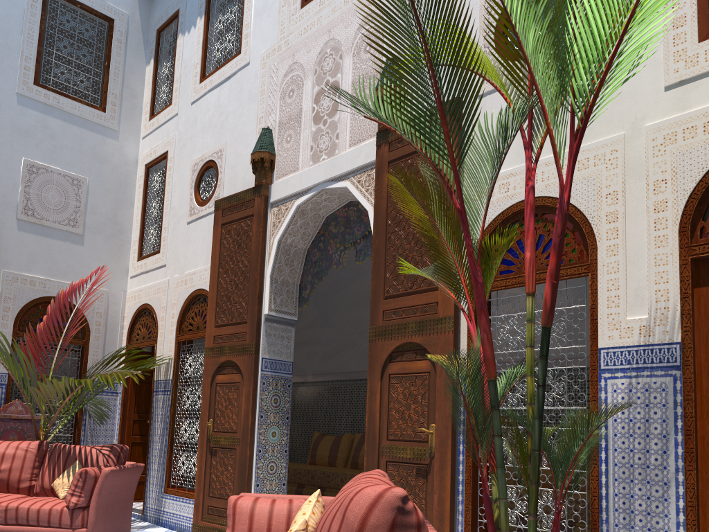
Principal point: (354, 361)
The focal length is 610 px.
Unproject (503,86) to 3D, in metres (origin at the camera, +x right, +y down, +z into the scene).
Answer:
(0.53, -0.97, 2.14)

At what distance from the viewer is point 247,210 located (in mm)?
4345

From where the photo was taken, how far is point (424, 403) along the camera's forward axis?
303cm

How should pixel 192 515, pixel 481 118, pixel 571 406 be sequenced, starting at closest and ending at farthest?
pixel 481 118, pixel 192 515, pixel 571 406

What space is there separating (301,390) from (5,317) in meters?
3.35

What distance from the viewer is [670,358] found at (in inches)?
89.6

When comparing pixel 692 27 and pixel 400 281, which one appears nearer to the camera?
pixel 692 27

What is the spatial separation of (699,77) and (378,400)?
1984 mm

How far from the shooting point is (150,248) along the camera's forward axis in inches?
232

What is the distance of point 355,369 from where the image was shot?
6808mm

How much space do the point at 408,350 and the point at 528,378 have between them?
1.21 meters

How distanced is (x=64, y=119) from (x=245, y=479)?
3.89 metres

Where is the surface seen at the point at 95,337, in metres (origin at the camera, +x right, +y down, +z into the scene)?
(-2.41, -0.23, 5.64)

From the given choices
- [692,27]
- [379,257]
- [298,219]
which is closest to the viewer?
[692,27]

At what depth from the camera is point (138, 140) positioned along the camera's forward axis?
19.8 ft

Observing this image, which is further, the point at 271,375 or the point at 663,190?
the point at 271,375

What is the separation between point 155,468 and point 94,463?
110 cm

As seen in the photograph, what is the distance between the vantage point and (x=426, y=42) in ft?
5.76

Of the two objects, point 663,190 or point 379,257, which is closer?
point 663,190

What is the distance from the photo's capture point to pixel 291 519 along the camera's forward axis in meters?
2.28

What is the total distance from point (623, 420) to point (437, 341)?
96 centimetres

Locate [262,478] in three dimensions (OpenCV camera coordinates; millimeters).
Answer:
(-621, 787, 4102)

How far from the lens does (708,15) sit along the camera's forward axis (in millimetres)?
2321
